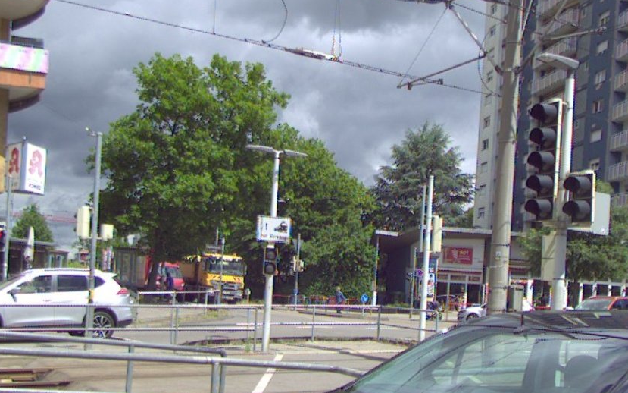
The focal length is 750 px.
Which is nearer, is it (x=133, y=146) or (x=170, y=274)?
(x=133, y=146)

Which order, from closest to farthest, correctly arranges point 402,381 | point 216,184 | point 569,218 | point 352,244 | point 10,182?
point 402,381 → point 569,218 → point 10,182 → point 216,184 → point 352,244

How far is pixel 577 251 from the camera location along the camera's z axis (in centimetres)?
5017

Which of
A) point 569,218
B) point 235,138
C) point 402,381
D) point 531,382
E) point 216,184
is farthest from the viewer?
point 235,138

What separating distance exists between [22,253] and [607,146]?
179 feet

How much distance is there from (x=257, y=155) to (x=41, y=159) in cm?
1024

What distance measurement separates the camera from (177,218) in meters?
30.2

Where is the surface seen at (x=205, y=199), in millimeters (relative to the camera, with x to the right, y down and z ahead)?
(-5030, 143, 34430)

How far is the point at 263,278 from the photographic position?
70.6 meters

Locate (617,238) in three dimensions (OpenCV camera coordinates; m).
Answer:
(20.26, 2.87, 51.50)

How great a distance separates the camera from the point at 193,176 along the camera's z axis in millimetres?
29845

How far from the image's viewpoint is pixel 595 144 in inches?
2970

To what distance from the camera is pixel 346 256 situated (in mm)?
60884

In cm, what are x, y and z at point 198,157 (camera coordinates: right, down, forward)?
(-472, -148, 3050)

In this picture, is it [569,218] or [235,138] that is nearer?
[569,218]

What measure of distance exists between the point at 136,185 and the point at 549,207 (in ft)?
82.0

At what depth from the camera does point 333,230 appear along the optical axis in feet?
203

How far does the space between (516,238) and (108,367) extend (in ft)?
175

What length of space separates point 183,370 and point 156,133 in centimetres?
2129

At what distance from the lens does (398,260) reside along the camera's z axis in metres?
64.9

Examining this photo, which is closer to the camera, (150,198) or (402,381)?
(402,381)

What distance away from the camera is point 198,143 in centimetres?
3065

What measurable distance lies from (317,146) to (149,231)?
118ft
